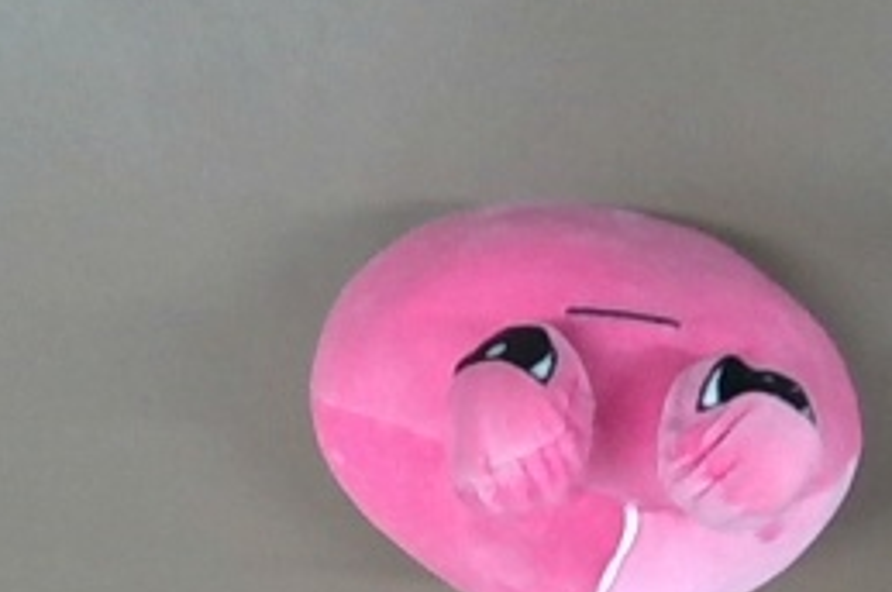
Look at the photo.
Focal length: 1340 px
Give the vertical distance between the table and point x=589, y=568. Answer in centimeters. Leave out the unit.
14
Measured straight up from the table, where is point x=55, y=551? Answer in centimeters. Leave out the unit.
0
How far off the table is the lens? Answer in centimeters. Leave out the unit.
53
